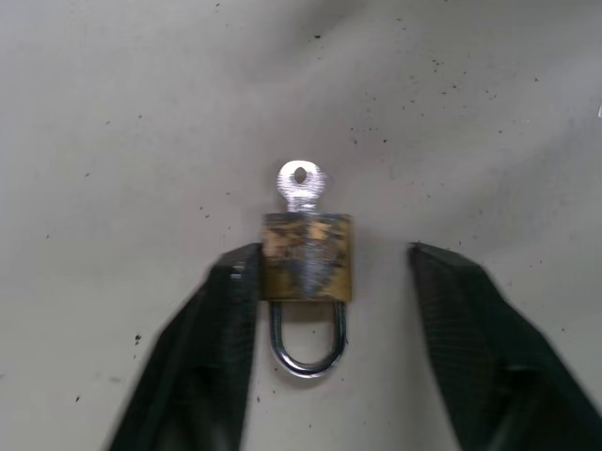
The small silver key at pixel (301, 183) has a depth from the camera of 9.9 centimetres.
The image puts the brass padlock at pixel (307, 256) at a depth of 8.9 centimetres.
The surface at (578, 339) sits 8.7 centimetres from the camera.
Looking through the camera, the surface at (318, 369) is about 9.4 centimetres away.
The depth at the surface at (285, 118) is 10.3 centimetres.
